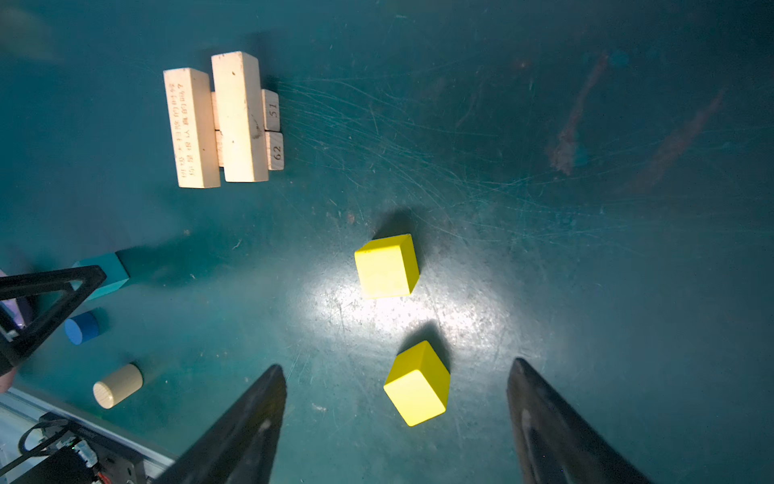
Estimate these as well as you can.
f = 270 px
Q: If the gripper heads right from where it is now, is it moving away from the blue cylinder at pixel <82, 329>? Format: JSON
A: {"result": true}
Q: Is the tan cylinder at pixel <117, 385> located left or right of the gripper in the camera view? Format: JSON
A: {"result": "left"}
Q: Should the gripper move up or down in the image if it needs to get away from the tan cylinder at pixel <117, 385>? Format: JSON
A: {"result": "up"}
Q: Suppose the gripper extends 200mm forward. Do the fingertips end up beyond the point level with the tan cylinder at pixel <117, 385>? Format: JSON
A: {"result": true}
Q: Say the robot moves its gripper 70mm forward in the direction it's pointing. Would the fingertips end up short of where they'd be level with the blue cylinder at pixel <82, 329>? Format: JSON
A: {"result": true}
